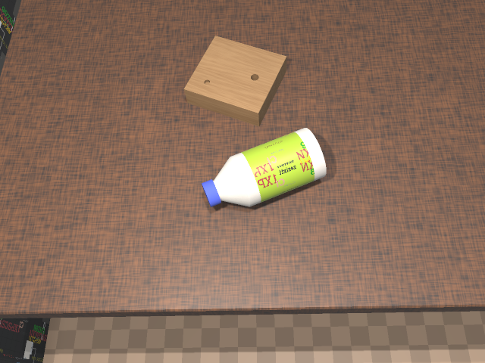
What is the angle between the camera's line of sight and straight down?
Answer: 26°.
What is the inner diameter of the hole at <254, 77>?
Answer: 1 centimeter.
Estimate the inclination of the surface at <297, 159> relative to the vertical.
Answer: 62°.
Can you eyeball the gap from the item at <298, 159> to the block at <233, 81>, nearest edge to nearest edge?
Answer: 5 centimeters.
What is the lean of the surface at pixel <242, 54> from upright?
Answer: 90°.
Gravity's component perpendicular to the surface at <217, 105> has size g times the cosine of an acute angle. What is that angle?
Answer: 90°.
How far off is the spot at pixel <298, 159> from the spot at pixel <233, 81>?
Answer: 16 centimeters.
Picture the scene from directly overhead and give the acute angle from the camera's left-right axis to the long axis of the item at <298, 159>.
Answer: 22°.
